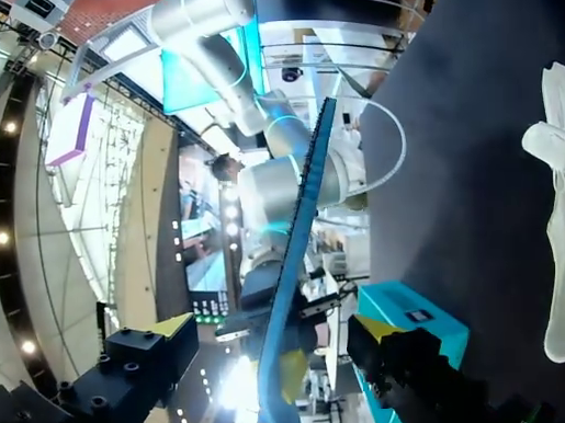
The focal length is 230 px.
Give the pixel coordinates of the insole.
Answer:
[292,279]

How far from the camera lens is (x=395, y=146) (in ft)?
2.079

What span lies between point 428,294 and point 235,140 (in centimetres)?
591.4

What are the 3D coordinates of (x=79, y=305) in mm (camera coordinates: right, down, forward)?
(-4083, 1791, 3029)

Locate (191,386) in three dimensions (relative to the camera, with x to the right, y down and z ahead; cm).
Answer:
(-259.2, 497.9, 487.9)

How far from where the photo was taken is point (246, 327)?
0.702 ft

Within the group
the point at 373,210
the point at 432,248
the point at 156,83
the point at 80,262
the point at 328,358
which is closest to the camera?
the point at 432,248

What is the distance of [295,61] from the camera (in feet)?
10.635

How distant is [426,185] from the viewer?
48.6 cm

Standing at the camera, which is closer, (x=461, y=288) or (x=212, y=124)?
(x=461, y=288)

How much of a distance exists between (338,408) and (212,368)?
3.891m

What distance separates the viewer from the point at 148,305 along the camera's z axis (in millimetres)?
4831

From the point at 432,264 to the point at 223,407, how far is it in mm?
7084

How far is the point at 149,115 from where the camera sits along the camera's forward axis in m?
4.888

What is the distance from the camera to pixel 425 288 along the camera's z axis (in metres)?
0.486

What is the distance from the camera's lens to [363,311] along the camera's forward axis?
2.114 feet

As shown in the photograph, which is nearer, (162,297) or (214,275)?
(162,297)

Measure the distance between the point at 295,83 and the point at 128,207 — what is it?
14.791 feet
